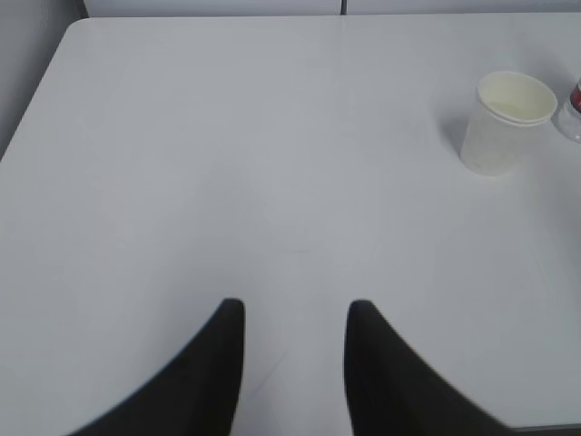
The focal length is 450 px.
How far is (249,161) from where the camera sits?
48.0 centimetres

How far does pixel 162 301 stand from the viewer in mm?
370

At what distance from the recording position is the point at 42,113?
527 mm

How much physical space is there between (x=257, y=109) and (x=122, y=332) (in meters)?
0.299

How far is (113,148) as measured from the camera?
1.608 feet

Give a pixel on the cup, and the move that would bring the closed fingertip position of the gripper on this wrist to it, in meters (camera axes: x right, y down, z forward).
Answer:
(504, 123), offset (0.189, -0.103, 0.281)

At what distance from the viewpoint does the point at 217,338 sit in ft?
0.309

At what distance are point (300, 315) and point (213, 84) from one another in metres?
0.337

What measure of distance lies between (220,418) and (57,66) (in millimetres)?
621

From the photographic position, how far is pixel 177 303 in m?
0.369

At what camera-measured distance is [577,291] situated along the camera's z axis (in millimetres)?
381

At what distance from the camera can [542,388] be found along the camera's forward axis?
1.075ft

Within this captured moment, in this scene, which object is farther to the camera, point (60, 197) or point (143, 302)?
point (60, 197)

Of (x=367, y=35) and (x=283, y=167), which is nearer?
(x=283, y=167)

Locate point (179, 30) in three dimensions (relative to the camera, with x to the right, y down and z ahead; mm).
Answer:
(-163, -253, 658)

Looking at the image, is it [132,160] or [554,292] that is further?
[132,160]

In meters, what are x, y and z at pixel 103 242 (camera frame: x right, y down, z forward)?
(-0.170, 0.035, 0.408)

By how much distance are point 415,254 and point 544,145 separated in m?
0.226
